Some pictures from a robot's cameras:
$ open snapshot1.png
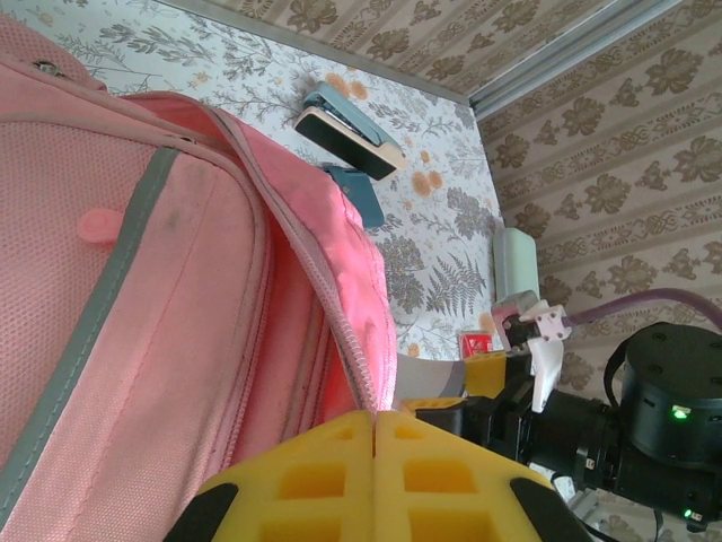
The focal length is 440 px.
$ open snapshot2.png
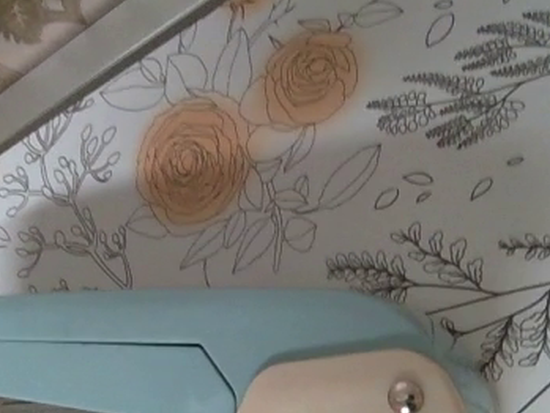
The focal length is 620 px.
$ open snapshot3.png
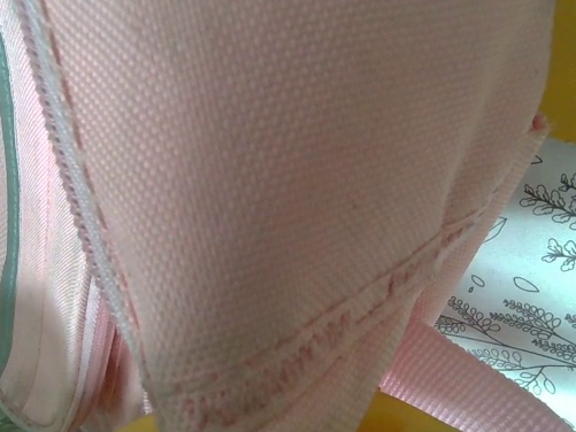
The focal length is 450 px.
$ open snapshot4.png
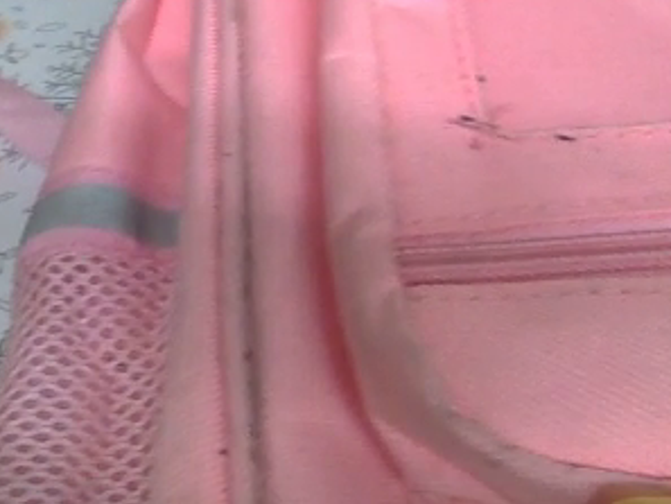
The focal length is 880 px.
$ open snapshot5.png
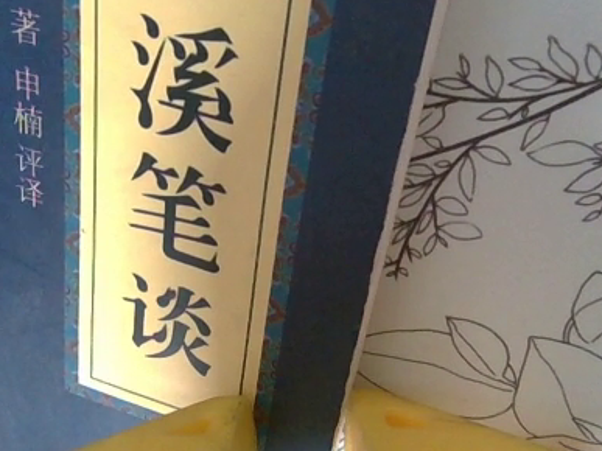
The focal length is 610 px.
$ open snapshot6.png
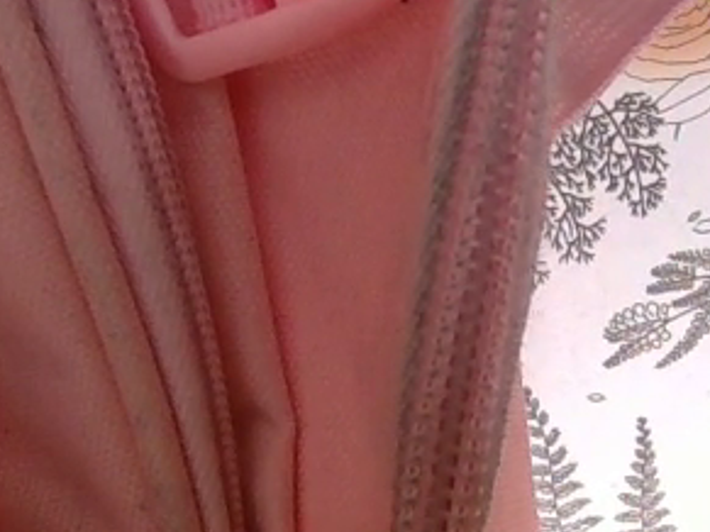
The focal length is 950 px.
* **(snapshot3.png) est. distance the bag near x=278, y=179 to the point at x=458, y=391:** 6.4 centimeters.
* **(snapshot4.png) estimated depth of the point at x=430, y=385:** 10.4 centimeters.
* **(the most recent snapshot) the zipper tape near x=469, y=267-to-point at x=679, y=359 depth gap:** 9.6 centimeters.
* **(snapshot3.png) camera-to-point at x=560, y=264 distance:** 12.4 centimeters.
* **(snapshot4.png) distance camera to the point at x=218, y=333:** 11.2 centimeters.
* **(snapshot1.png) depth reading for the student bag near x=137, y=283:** 15.8 centimeters.
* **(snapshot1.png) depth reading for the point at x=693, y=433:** 23.1 centimeters.
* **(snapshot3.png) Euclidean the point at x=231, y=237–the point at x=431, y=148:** 3.5 centimeters.
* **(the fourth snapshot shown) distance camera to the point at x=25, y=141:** 27.7 centimeters.
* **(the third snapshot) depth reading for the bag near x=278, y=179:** 5.4 centimeters.
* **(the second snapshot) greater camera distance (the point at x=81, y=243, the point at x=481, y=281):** The point at x=81, y=243.
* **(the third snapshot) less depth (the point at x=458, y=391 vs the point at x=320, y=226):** The point at x=320, y=226.
